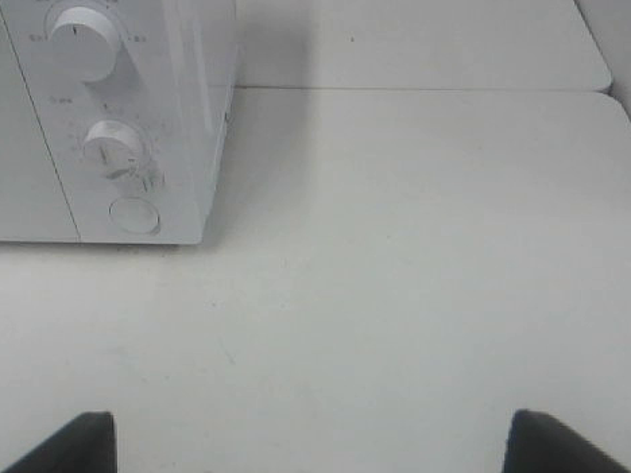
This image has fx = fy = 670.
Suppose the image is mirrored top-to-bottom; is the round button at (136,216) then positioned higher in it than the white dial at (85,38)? Yes.
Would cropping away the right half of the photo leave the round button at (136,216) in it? Yes.
